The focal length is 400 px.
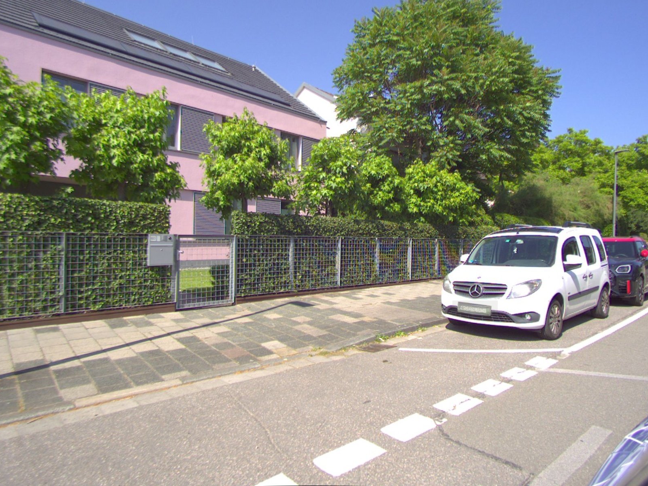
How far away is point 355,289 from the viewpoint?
10.3 metres

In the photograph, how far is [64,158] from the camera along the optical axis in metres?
6.47

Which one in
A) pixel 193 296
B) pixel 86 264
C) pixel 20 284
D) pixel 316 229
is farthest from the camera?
pixel 316 229

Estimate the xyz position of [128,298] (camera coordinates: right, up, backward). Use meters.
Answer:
(-3.36, -0.92, -6.83)

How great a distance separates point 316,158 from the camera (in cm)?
1061

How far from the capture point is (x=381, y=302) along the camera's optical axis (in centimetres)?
894

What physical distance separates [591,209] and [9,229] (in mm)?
23668

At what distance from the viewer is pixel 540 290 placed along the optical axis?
6.05 meters

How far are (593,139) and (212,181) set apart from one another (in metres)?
30.6

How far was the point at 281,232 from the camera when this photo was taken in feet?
29.5

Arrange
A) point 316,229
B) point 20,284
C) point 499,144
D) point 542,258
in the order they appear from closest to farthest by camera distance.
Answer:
point 20,284
point 542,258
point 316,229
point 499,144

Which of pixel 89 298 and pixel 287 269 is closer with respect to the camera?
pixel 89 298

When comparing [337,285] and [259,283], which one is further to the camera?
[337,285]

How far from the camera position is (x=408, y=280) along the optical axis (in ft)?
39.2

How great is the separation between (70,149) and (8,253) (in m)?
1.87

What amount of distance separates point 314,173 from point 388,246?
2952mm

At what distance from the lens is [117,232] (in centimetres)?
667

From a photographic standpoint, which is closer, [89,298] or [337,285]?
[89,298]

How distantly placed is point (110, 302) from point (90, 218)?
53.6 inches

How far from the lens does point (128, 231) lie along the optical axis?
6791mm

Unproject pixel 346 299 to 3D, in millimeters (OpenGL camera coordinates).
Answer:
(506, -1206, -8990)

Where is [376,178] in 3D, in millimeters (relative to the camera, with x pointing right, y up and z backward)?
(1515, 1780, -11640)

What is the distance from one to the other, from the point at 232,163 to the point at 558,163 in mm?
31941
